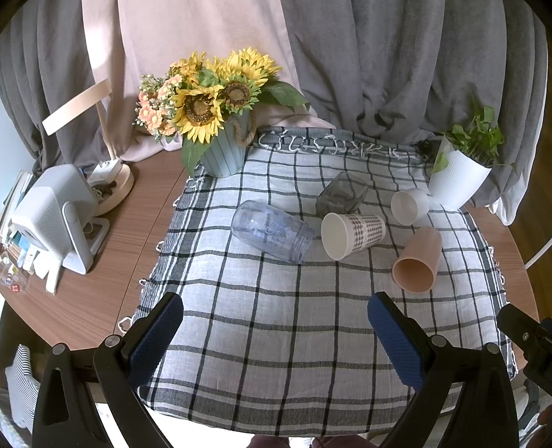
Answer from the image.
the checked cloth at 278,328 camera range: 292 mm
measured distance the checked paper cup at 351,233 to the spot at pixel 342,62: 367 mm
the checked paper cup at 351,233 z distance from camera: 314 mm
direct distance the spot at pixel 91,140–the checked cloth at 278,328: 798 mm
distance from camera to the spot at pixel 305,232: 325 mm
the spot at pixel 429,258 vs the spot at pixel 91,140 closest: The spot at pixel 429,258
